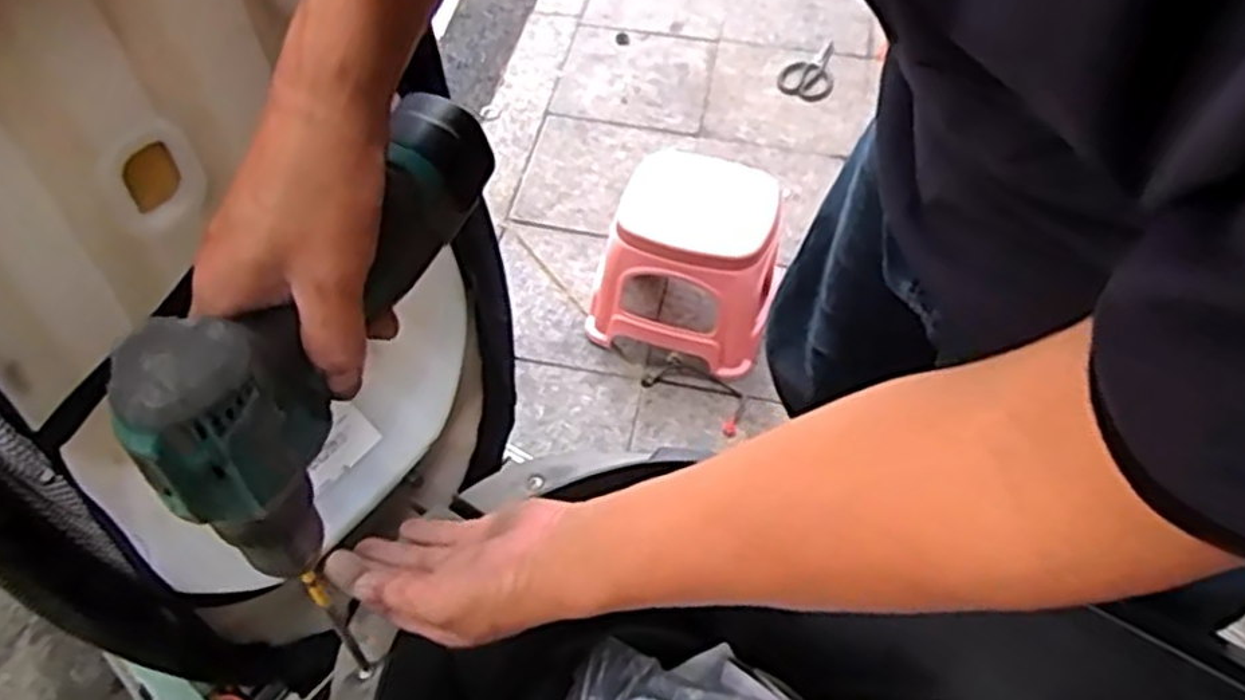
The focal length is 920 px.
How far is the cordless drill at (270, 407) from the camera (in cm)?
42.5
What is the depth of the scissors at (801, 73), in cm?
179.9
